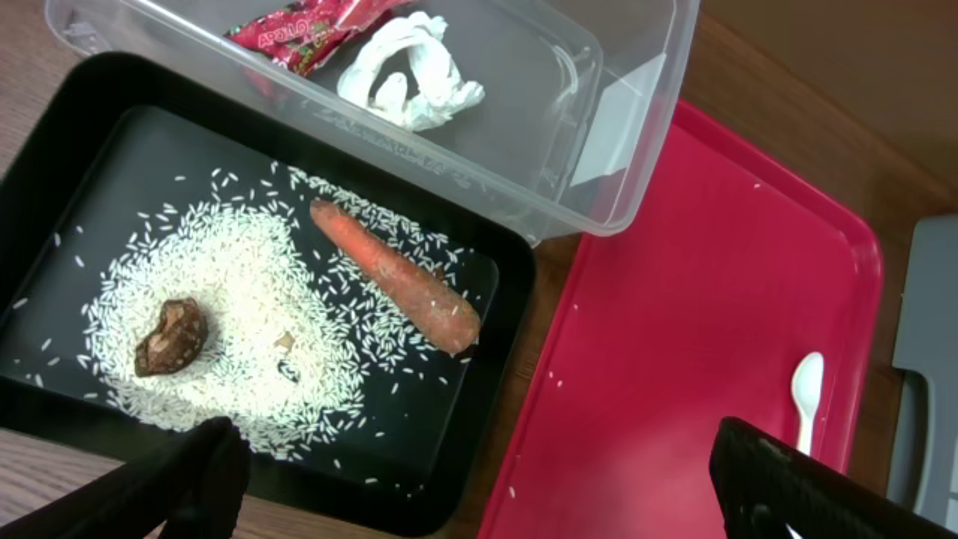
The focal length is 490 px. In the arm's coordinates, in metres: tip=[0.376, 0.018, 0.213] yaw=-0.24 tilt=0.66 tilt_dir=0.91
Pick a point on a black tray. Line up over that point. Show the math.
Black tray: at (138, 128)
Spot straight below the gripper: (366, 370)
Error right in the picture ≈ -0.138 m
Error up in the picture ≈ 0.138 m
Picture right, in the arm's axes = (cos(yaw), sin(yaw)) = (cos(-0.24), sin(-0.24)) = (0.971, -0.238)
Picture up, in the arm's axes = (-sin(yaw), cos(yaw)) = (0.238, 0.971)
Move = error right × picture right + error up × picture up = -0.138 × (0.971, -0.238) + 0.138 × (0.238, 0.971) = (-0.101, 0.167) m
Target = tip + move = (0.376, 0.018) + (-0.101, 0.167) = (0.275, 0.185) m
Length of the move = √((-0.101)² + 0.167²) = 0.195 m
Lined up already (within 0.02 m)? 0.195 ≥ 0.02, so no
